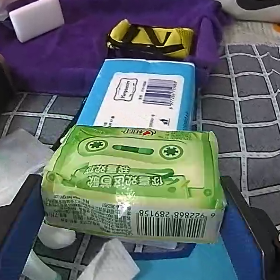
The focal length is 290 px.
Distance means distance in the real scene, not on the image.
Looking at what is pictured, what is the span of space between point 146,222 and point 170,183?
1.7 centimetres

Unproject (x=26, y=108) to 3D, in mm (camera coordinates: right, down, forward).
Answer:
(-135, -35, 326)

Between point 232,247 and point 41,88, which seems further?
point 41,88

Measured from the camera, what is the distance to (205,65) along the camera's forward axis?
0.932 ft

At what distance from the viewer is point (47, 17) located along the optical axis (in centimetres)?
41.4

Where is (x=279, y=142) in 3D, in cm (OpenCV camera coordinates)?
(13.3, 0.5, 25.6)

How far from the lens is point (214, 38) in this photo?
34.2 cm

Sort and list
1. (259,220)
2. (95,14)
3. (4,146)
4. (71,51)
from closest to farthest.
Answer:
1. (259,220)
2. (4,146)
3. (71,51)
4. (95,14)

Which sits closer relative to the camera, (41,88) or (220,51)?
(41,88)

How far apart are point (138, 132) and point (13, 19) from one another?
1.202 feet

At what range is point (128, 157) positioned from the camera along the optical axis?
0.12 meters

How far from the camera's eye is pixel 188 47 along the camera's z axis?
346 millimetres

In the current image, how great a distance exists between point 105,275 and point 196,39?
0.30 meters

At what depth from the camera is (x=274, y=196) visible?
22.4 centimetres

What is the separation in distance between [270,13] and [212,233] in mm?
402

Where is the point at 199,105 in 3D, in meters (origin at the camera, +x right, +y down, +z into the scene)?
(0.063, -0.035, 0.302)

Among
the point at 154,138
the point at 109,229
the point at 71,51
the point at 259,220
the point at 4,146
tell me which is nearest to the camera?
the point at 259,220

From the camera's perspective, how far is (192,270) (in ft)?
0.65

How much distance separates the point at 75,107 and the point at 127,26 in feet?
0.43

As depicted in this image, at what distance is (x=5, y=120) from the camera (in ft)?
1.04

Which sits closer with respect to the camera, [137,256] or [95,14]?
[137,256]

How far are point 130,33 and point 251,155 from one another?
0.705ft

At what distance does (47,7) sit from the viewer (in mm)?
404
